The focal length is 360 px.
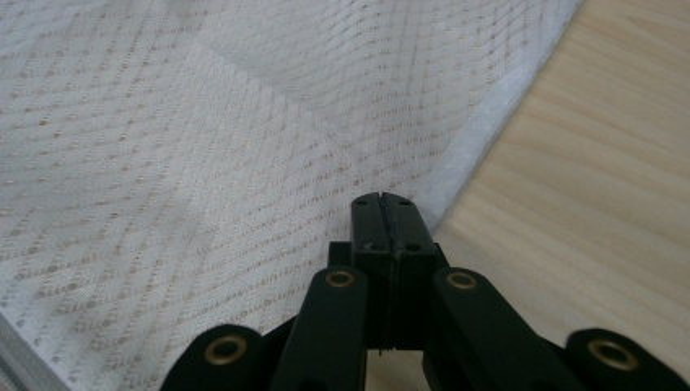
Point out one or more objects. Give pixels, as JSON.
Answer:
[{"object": "mesh bag", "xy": [202, 163]}]

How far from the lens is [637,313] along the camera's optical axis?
0.369 ft

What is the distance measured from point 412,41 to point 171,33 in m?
0.120

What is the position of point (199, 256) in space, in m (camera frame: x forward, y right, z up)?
(0.137, -0.056, -0.024)

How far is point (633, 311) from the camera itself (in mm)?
113

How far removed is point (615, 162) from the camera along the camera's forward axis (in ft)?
0.430

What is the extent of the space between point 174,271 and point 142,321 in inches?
0.79

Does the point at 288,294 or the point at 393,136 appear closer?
the point at 288,294

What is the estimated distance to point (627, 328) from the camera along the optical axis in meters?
0.111

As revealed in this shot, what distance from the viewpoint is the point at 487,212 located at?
129 mm

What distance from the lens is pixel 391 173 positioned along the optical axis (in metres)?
0.148

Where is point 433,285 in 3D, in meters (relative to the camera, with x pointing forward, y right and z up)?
(0.070, 0.018, -0.018)

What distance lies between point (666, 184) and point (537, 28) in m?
0.083

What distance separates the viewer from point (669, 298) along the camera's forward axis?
4.44 inches

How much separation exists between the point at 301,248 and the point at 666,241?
0.412 feet

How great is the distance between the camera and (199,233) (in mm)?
143

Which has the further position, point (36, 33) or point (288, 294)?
point (36, 33)

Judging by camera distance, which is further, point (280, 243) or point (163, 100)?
point (163, 100)
